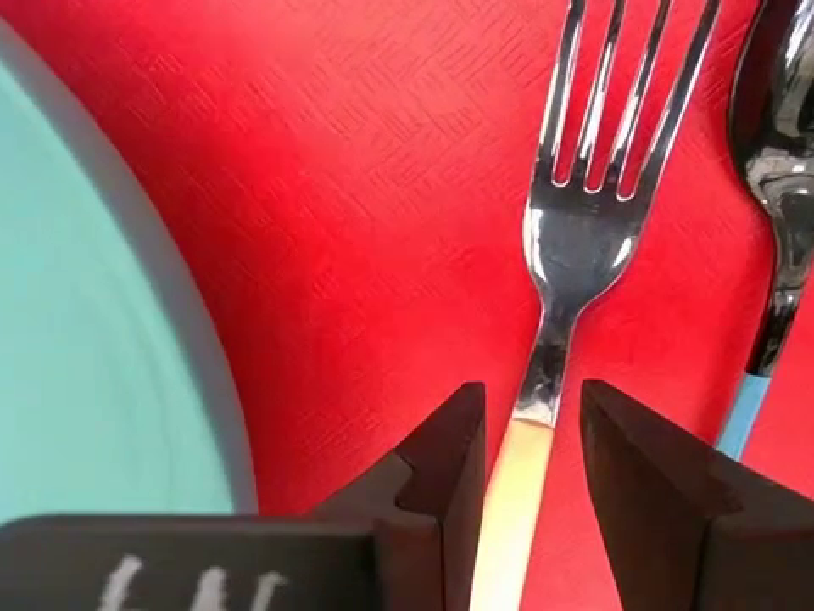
I need to move sideways to line up with the fork @ (585, 221), and the move is 1.0 centimeters right.
The estimated depth of the fork @ (585, 221) from the camera is 10.2 centimeters.
To aim directly at the fork @ (585, 221), the end effector must shift, in its own camera frame, up.
